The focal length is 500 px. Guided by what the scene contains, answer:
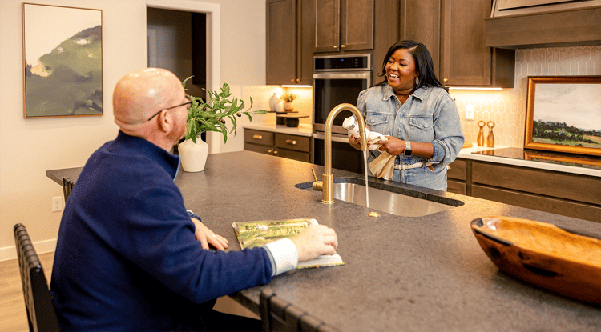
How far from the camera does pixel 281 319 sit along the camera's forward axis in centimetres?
99

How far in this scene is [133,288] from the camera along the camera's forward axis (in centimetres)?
115

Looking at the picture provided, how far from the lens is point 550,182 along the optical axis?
9.91 ft

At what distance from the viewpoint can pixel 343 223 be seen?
1.61m

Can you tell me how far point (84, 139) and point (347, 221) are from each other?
10.8 feet

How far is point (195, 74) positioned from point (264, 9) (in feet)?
6.28

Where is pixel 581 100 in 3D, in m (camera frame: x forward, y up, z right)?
(3.35, 0.44, 1.88)

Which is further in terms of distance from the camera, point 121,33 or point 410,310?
point 121,33

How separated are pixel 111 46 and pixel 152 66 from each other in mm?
2704

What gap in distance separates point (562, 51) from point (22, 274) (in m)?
3.49

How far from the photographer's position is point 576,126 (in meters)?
3.38

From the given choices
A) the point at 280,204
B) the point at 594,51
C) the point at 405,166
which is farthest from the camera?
the point at 594,51

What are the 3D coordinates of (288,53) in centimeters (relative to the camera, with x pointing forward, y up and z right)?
(523, 118, -12)

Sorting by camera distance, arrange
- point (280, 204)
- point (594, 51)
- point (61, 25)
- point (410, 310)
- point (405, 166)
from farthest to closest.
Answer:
1. point (61, 25)
2. point (594, 51)
3. point (405, 166)
4. point (280, 204)
5. point (410, 310)

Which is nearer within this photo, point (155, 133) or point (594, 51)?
point (155, 133)

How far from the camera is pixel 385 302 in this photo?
1.04m

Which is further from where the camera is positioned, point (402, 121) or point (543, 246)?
point (402, 121)

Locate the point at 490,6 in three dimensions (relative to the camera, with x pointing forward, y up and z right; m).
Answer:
(3.44, 1.10, 1.30)

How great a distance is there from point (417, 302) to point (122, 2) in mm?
4095

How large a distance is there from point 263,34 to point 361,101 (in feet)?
10.4

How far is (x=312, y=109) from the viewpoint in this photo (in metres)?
5.23

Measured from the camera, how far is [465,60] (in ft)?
11.9

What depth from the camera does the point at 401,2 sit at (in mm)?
4008
